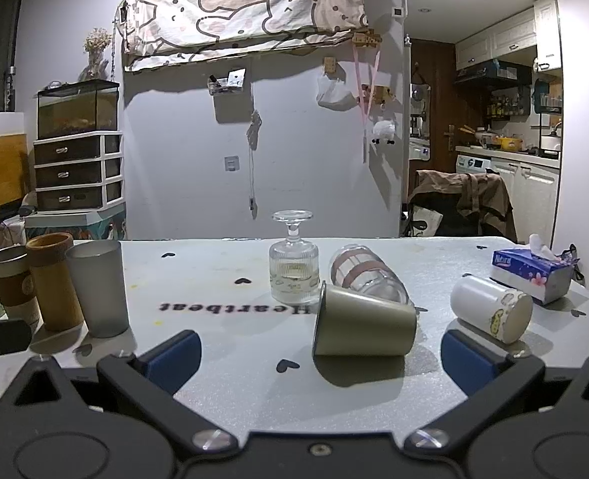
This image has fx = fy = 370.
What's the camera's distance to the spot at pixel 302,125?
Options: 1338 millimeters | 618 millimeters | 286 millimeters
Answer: 1338 millimeters
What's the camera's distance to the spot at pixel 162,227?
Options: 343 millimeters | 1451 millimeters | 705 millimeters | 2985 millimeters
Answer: 1451 millimeters
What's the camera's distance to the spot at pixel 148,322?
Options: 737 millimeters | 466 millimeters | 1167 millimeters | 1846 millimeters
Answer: 466 millimeters
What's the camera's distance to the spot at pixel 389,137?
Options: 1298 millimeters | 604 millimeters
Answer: 1298 millimeters
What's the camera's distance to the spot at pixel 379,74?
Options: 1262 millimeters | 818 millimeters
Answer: 1262 millimeters
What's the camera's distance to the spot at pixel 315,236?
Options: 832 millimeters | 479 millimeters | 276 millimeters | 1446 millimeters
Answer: 1446 millimeters
